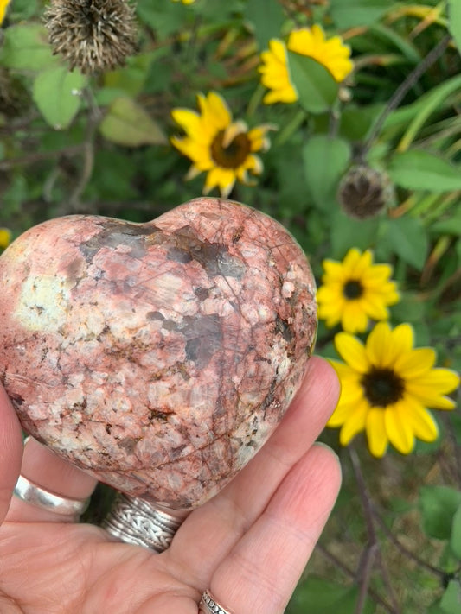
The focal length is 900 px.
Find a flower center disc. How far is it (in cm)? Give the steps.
Pixel: (382, 387)
Opposite edges: (361, 380), (402, 393)
Apparent size = √((402 − 361)² + (393 − 380)²) = 43 px
True size ≈ 2.0 cm
Distance = focal length × true size ÷ apparent size = 900 × 2.0 ÷ 43 = 41.9 cm
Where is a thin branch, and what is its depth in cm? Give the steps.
Pixel: (406, 89)
Opposite edges: (361, 157), (448, 34)
Apparent size = √((448 − 361)² + (157 − 34)²) = 151 px
True size ≈ 7.0 cm
Distance = focal length × true size ÷ apparent size = 900 × 7.0 ÷ 151 = 41.7 cm
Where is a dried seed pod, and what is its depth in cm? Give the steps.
Pixel: (364, 192)
Opposite edges: (342, 208), (386, 176)
Apparent size = √((386 − 342)² + (208 − 176)²) = 54 px
True size ≈ 2.5 cm
Distance = focal length × true size ÷ apparent size = 900 × 2.5 ÷ 54 = 41.7 cm
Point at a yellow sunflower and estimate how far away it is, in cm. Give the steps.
Pixel: (219, 144)
Opposite edges: (188, 109), (252, 182)
Apparent size = √((252 − 188)² + (182 − 109)²) = 97 px
True size ≈ 4.8 cm
Distance = focal length × true size ÷ apparent size = 900 × 4.8 ÷ 97 = 44.5 cm
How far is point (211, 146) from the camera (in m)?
0.447
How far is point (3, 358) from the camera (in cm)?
34.2
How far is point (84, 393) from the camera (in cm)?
33.8
